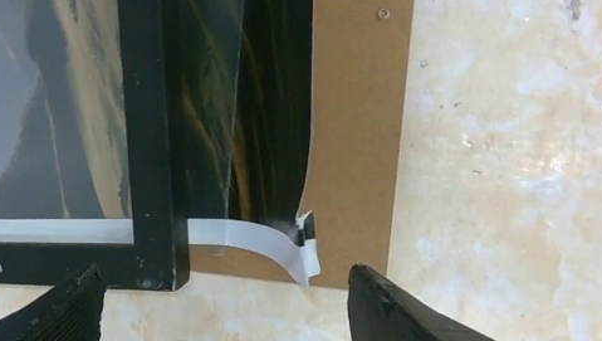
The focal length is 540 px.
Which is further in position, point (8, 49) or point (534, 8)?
point (8, 49)

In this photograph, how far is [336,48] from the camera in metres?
0.247

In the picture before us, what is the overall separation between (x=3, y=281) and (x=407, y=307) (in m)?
0.221

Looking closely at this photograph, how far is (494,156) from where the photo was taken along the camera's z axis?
247mm

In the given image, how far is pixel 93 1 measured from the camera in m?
0.258

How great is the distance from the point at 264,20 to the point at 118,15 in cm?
6.5

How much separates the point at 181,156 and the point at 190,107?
0.024m

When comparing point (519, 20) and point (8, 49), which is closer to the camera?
point (519, 20)

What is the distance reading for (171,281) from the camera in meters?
0.243

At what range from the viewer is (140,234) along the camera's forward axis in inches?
9.58

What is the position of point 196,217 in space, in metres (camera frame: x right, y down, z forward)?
(-0.051, 0.023, 0.260)

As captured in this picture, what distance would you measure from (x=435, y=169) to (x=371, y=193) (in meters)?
0.029

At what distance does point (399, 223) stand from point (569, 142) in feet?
0.251

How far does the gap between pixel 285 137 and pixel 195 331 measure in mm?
109

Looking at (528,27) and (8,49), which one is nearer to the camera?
(528,27)

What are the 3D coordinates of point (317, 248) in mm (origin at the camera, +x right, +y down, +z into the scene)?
(7, 37, 256)

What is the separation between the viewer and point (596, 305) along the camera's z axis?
248mm

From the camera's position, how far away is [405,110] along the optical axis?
0.819 ft

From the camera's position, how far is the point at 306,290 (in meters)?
0.262

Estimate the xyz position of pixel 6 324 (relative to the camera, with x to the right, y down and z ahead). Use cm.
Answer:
(-5.5, 2.9, 9.3)

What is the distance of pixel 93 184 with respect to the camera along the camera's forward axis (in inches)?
10.30
